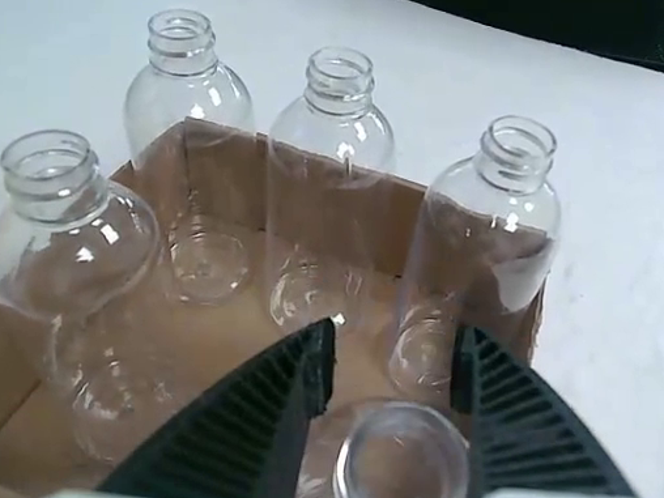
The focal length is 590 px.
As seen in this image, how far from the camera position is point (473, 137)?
0.33 m

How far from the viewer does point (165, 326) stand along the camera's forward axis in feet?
0.79

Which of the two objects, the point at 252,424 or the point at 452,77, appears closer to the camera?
the point at 252,424

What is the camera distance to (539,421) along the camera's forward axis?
0.10 metres

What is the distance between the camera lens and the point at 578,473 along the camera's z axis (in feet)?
0.27

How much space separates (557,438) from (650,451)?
0.15 metres

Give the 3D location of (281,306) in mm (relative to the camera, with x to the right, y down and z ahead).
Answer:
(-20, 23, 239)

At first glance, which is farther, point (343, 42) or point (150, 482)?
point (343, 42)

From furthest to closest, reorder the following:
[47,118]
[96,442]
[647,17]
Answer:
[647,17] → [47,118] → [96,442]

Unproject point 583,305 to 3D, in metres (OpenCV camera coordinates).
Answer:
(0.111, 0.025, 0.255)

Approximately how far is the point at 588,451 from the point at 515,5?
1.785 ft

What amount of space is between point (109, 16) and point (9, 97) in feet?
0.30

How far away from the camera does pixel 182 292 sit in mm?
249

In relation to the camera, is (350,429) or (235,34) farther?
(235,34)

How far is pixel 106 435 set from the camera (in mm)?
211

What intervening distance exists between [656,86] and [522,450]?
366mm

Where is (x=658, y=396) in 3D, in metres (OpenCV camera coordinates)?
(0.129, 0.059, 0.227)

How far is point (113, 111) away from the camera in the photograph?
1.077ft

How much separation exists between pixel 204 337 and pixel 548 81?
27.0cm

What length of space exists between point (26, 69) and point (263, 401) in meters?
0.32

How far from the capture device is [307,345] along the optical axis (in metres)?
0.12

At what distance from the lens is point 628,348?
24.1 centimetres

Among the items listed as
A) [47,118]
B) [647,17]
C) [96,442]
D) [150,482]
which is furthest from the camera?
[647,17]
